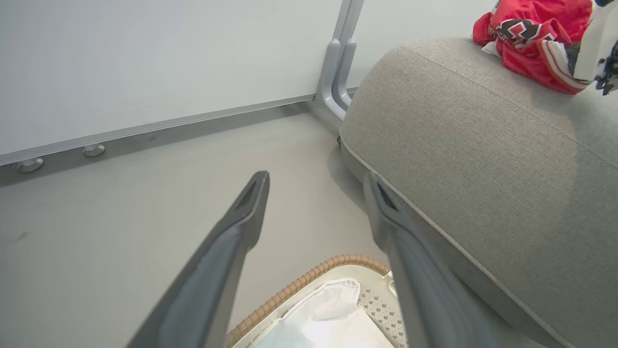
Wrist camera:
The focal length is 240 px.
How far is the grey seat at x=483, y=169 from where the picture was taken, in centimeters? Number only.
31.6
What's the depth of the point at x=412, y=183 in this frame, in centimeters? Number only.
40.2
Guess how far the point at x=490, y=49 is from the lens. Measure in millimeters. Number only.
359
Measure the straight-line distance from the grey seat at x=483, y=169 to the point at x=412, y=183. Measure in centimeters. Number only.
10.9
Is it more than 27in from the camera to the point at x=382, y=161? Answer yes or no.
No
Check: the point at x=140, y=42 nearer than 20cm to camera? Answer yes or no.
No
